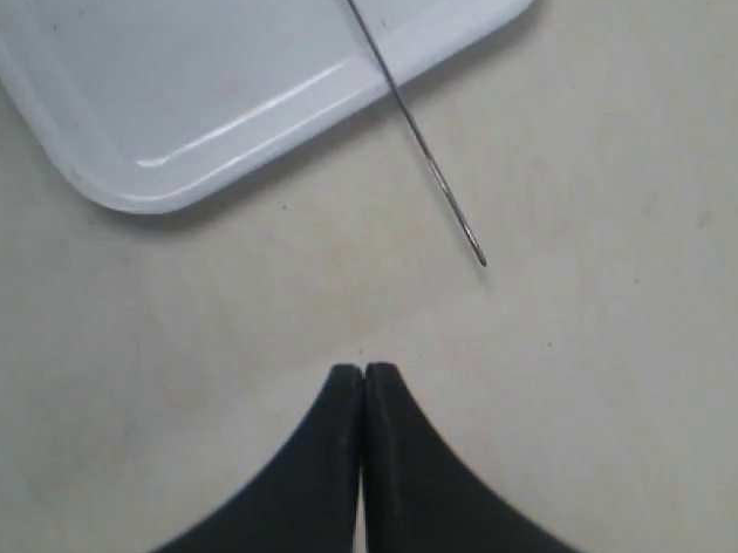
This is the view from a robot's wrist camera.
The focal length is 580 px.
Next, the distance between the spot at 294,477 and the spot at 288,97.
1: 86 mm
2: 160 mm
2
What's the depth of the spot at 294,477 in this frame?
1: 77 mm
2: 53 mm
1
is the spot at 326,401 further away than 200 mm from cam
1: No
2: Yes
1
